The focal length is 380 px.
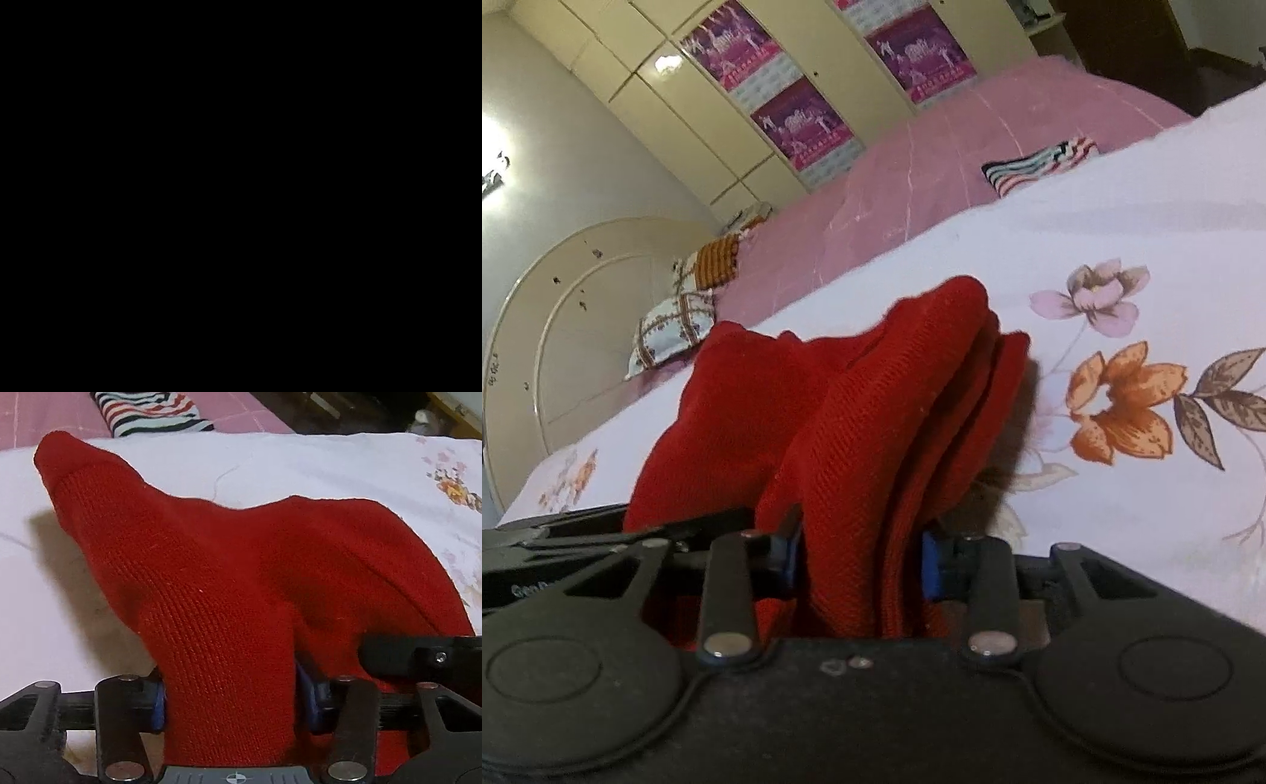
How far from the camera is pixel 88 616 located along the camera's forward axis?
21.0 centimetres

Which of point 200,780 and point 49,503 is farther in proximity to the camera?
point 49,503

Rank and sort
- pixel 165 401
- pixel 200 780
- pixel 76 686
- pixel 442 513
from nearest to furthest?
1. pixel 200 780
2. pixel 76 686
3. pixel 442 513
4. pixel 165 401

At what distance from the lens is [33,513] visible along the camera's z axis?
0.794 ft

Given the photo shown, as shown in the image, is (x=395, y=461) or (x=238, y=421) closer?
(x=395, y=461)

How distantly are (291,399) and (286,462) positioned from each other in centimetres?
264.0

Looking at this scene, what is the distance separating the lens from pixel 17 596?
202 millimetres

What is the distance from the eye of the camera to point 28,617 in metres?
0.197

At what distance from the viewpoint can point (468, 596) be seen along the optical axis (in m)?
0.320

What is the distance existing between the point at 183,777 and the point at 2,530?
0.233m

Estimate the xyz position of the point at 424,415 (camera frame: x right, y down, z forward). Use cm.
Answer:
(94.7, -87.5, 166.4)

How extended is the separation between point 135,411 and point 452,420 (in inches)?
57.47

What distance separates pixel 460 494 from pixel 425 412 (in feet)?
5.176

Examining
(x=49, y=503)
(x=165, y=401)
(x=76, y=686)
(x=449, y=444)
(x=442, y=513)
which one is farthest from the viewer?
(x=165, y=401)

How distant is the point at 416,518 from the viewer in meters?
0.375

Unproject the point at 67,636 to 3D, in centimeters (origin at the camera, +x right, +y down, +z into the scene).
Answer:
(-9.7, 2.7, 19.9)

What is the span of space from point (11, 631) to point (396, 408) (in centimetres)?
226.2

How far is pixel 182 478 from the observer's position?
31.3 centimetres

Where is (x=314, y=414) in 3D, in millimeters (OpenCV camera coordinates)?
(463, -1087, 2208)

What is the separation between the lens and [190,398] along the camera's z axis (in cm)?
92.2

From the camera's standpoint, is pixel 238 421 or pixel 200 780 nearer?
pixel 200 780

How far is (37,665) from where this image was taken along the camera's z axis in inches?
7.19

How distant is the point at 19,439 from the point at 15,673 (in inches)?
26.10
